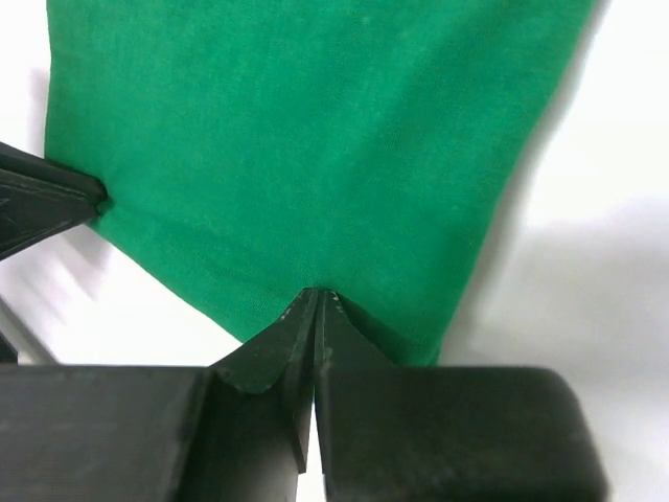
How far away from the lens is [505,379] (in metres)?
0.035

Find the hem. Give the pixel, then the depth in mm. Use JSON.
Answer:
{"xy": [298, 274], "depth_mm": 161}

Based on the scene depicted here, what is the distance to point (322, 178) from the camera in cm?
14.3

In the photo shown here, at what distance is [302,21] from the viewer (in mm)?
133

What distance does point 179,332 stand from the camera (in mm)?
223

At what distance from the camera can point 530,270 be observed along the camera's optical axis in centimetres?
11.5

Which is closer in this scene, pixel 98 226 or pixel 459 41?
pixel 459 41

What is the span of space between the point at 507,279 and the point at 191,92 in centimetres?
14.5

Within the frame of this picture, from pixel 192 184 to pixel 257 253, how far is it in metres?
0.048

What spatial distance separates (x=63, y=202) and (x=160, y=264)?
6.3 centimetres

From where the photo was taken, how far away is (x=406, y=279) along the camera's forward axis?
0.433 ft

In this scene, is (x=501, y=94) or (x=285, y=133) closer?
(x=501, y=94)

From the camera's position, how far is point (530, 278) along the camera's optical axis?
0.380 ft

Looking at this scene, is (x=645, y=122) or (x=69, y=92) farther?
(x=69, y=92)

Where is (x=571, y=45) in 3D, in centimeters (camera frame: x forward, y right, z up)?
(9.7, 5.7, 5.0)

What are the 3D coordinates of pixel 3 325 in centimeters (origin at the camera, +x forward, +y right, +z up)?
(38.9, -31.8, -6.7)

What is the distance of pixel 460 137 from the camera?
0.372 feet

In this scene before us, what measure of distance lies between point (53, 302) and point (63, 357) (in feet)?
0.159
